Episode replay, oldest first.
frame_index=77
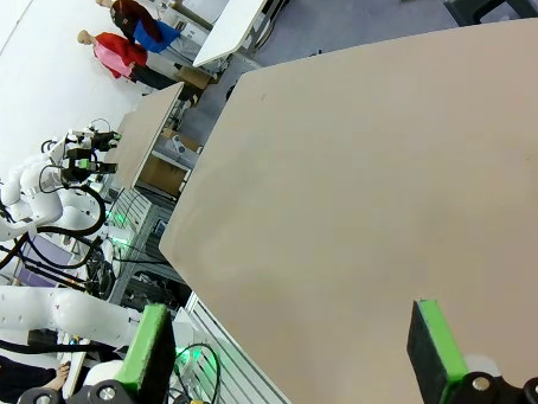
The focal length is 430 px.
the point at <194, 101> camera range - 547 centimeters
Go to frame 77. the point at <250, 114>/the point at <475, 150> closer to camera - the point at <475, 150>
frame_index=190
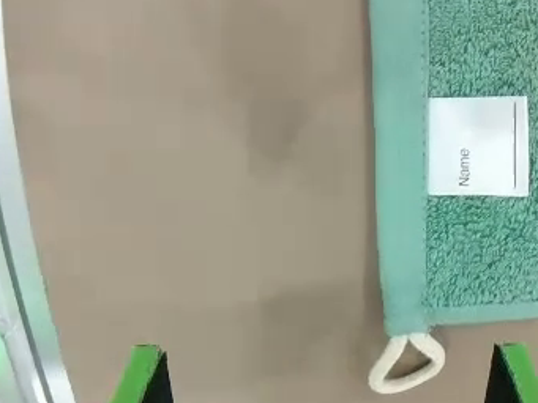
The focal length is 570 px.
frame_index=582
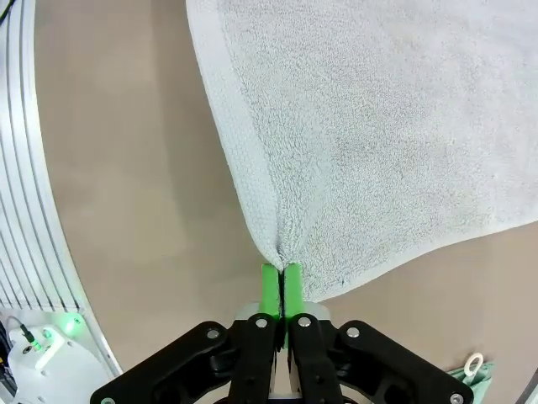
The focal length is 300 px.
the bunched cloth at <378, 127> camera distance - 18 centimeters
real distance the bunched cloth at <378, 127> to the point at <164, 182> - 14 centimeters
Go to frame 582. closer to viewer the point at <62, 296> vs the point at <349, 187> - the point at <349, 187>
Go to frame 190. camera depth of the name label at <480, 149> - 17 centimeters
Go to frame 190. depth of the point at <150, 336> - 21 centimeters
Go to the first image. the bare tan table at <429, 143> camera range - 54 centimeters
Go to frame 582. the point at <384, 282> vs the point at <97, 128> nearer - the point at <97, 128>
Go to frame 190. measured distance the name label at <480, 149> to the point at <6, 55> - 16 centimeters
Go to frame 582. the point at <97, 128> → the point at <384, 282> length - 24 centimeters
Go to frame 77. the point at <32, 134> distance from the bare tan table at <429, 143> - 440 centimeters
